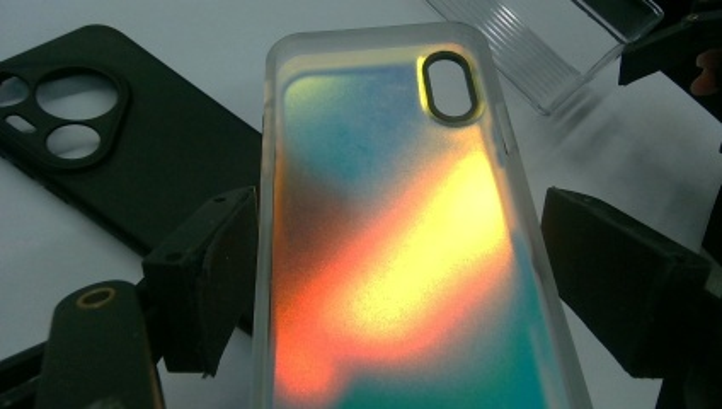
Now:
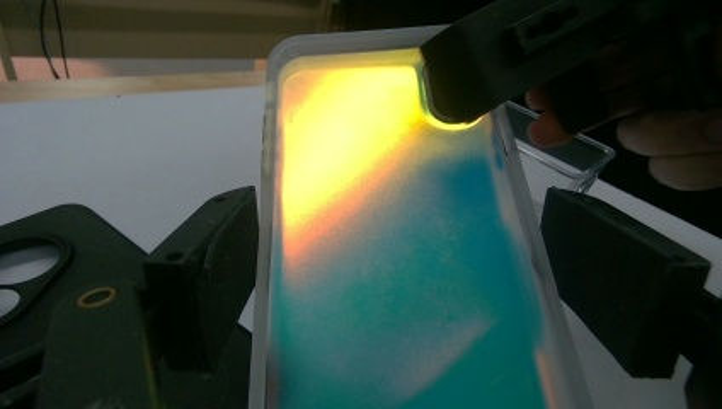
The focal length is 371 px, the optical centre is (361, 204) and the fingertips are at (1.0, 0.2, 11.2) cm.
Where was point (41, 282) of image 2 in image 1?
[112, 122]
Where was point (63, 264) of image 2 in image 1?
[126, 104]
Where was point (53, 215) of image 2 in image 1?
[88, 40]
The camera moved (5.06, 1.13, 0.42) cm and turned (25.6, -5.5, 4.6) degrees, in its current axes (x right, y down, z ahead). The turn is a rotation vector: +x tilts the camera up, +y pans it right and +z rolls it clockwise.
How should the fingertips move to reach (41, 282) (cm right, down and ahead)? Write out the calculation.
Same point in image 1: (112, 122)
Lens distortion: small
With the camera's turn undone = (112, 122) rotated by (-25.6, 5.5, -4.6) degrees = (159, 309)
Disparity in x = 159 - 41 = 118 px
Pixels from centre = 159 - 361 = -202 px
Depth = (focal length * move right - pixels from centre * move ahead) / disparity = (371 * 5.06 - (-202) * 0.42) / 118 = (1877.26 - (-84.84)) / 118 = 1962.1 / 118 = 16.6 cm
Right of the camera ≈ -14.5 cm
Down from the camera ≈ 3.5 cm
Offset = (right, down, depth) - fingertips = (-14.5, 3.5, 16.6) - (1.0, 0.2, 11.2) = (-15.5, 3.3, 5.4) cm
Between the fingers? no
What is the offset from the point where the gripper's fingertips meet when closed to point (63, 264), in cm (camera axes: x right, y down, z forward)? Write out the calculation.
Same point in image 1: (126, 104)
Lens distortion: small
With the camera's turn undone = (126, 104) rotated by (-25.6, 5.5, -4.6) degrees = (175, 290)
Disparity in x = 175 - 63 = 112 px
Pixels from centre = 175 - 361 = -186 px
Depth = (focal length * move right - pixels from centre * move ahead) / disparity = (371 * 5.06 - (-186) * 0.42) / 112 = (1877.26 - (-78.12)) / 112 = 1955.38 / 112 = 17.5 cm
Right of the camera ≈ -14.2 cm
Down from the camera ≈ 2.9 cm
Offset = (right, down, depth) - fingertips = (-14.2, 2.9, 17.5) - (1.0, 0.2, 11.2) = (-15.2, 2.7, 6.3) cm
Between the fingers? no
